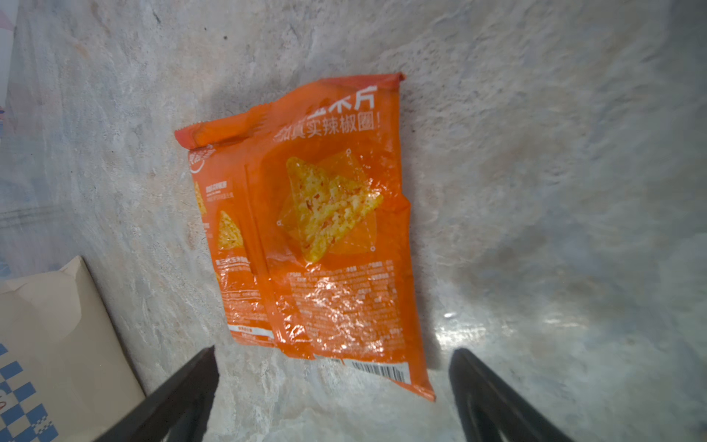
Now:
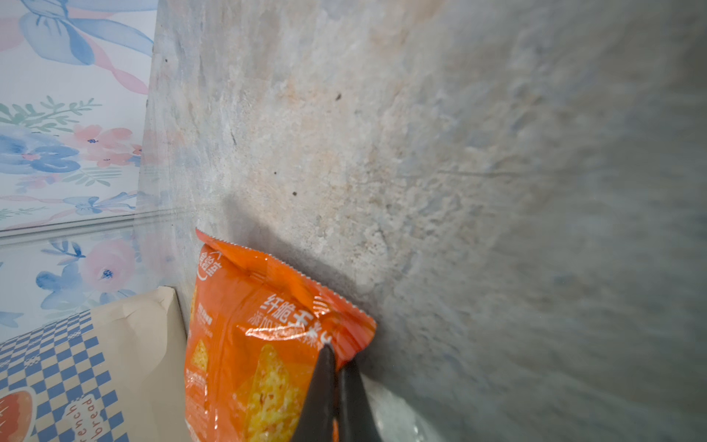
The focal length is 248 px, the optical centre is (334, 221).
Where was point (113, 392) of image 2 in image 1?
[14, 363]
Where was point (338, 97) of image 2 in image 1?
out of view
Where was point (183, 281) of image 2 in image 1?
[94, 233]
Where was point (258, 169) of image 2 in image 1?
[187, 35]
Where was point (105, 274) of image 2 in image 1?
out of view
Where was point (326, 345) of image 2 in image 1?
moved
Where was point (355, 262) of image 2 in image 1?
[278, 64]
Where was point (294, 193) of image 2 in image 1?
[225, 38]
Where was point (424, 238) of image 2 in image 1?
[318, 15]
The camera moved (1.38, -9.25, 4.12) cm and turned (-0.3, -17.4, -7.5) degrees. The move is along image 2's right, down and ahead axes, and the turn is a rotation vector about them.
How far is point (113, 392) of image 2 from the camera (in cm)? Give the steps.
Same point in image 1: (14, 363)
Lens distortion: small, but non-square pixels can throw off triangulation
Depth ≈ 28.4 cm
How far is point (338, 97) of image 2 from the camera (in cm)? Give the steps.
Same point in image 1: out of view, so can't triangulate
Depth ≈ 8.3 cm
